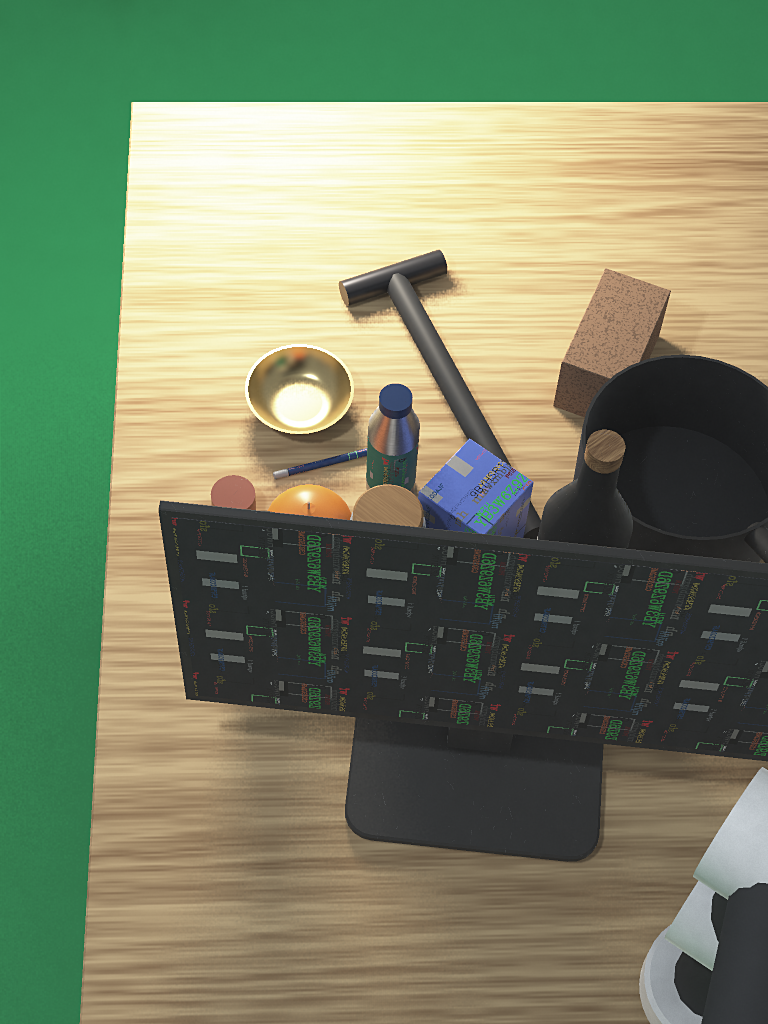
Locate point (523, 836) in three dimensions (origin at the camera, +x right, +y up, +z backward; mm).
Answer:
(119, -278, -1557)

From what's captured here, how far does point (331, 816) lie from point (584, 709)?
249 millimetres

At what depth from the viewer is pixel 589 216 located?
1928mm

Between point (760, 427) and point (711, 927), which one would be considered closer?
point (711, 927)

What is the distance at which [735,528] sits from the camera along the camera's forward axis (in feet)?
5.675

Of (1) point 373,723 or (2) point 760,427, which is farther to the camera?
(2) point 760,427

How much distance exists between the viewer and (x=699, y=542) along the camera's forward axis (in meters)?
1.597

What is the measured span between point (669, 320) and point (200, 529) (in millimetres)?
735

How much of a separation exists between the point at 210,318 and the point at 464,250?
27.7 centimetres

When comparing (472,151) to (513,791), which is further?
(472,151)

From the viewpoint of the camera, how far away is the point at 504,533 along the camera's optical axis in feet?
5.353

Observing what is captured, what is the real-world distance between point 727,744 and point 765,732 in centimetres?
4.0

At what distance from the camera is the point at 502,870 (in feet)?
5.091

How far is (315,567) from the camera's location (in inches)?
52.22

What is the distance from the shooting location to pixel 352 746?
159.8 centimetres

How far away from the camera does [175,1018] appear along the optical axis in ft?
4.851

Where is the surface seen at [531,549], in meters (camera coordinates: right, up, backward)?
(0.103, -0.026, -1.273)
